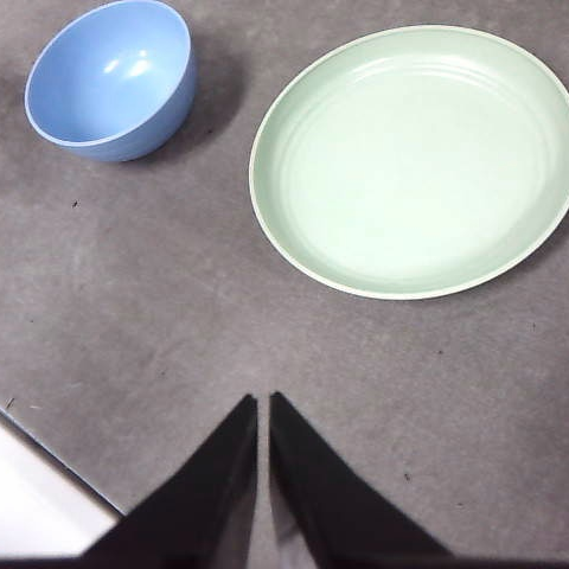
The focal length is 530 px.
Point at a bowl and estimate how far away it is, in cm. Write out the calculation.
Position in the image: (110, 89)
Edge pixels: (27, 80), (196, 80)
Size in the image = 196 - 27 = 169 px
Real size ≈ 13.2 cm
Distance = focal length · real size / size in the image = 530 · 13.2 / 169 = 41.4 cm
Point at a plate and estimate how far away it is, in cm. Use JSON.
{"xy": [415, 165], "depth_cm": 35.0}
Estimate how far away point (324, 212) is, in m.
0.354
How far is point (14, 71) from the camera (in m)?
0.512
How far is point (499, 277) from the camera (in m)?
0.312
